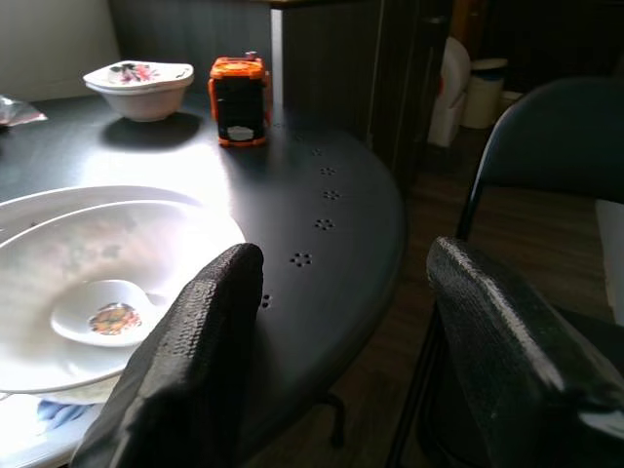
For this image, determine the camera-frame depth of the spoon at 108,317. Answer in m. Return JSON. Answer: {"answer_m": 0.229}
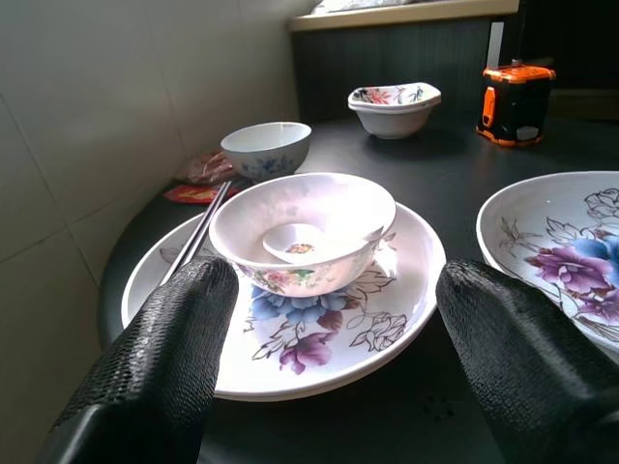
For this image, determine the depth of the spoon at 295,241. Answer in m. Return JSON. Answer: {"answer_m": 0.325}
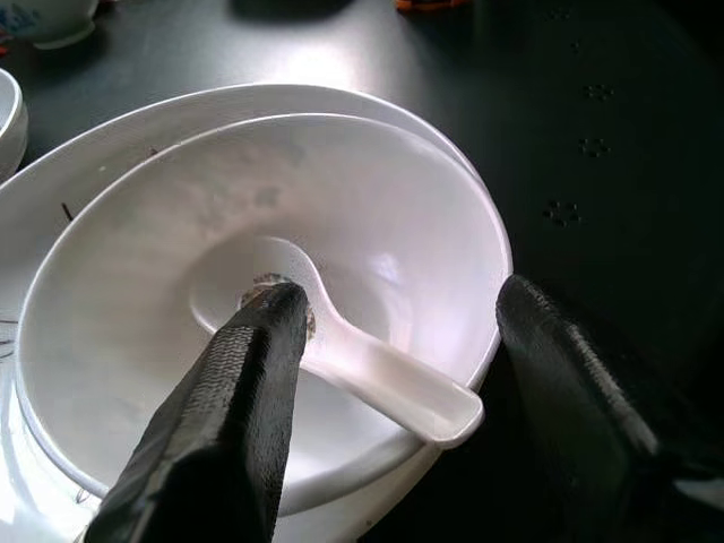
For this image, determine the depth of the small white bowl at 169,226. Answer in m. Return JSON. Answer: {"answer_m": 0.169}
